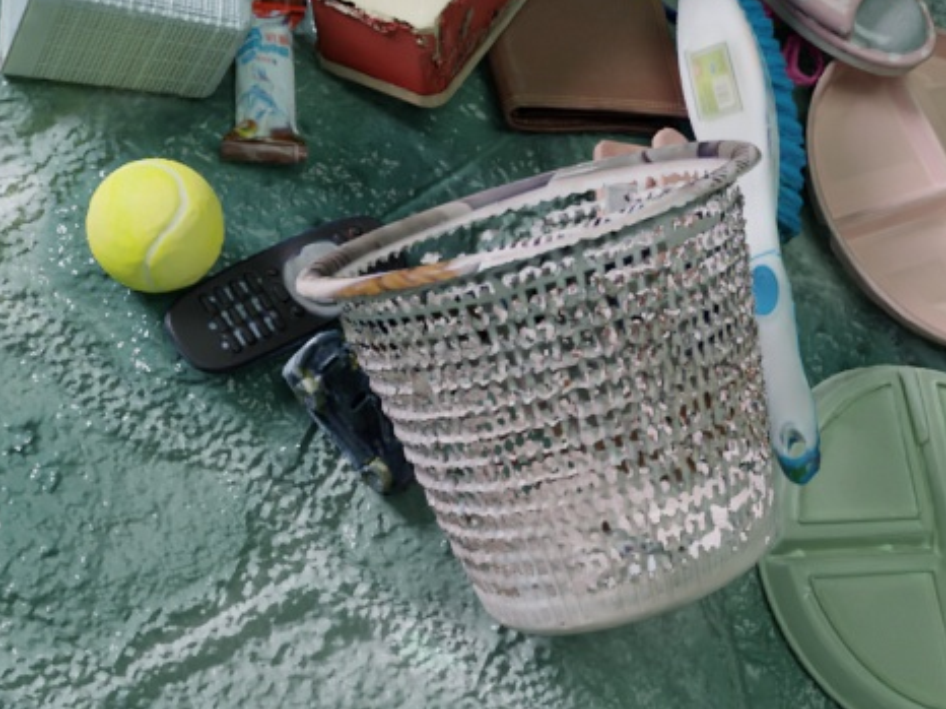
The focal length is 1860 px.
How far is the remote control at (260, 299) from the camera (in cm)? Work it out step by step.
Edges: (164, 325), (380, 224)
Physical size parallel to the image plane ≈ 12.2 cm
Size in pixels = √((380 - 164)² + (325 - 224)²) = 238 px
Depth = focal length · physical size / size in pixels = 1860 · 12.2 / 238 = 95.3 cm
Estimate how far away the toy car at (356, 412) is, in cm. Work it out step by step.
Edges: (306, 340), (392, 496)
Physical size parallel to the image plane ≈ 8.9 cm
Size in pixels = √((392 - 306)² + (496 - 340)²) = 178 px
Depth = focal length · physical size / size in pixels = 1860 · 8.9 / 178 = 93.0 cm
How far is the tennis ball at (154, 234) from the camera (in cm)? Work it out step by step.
Edges: (85, 226), (224, 226)
Physical size parallel to the image plane ≈ 6.9 cm
Size in pixels = 224 - 85 = 139 px
Depth = focal length · physical size / size in pixels = 1860 · 6.9 / 139 = 92.3 cm
